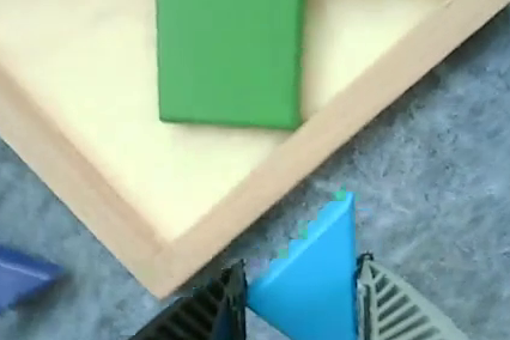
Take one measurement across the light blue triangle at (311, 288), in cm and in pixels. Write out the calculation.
Real span ≈ 2.4 cm
Edges: (248, 290), (354, 288)
Apparent span = √((354 - 248)² + (290 - 288)²) = 106 px
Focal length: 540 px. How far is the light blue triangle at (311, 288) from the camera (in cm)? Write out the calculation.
Distance = focal length × real span / apparent span = 540 × 2.4 / 106 = 12.2 cm
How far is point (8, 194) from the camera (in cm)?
16.0
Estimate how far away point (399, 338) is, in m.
0.098
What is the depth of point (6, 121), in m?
0.145
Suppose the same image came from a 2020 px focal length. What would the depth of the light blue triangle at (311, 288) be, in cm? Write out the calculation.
Distance = focal length × real span / apparent span = 2020 × 2.4 / 106 = 45.7 cm
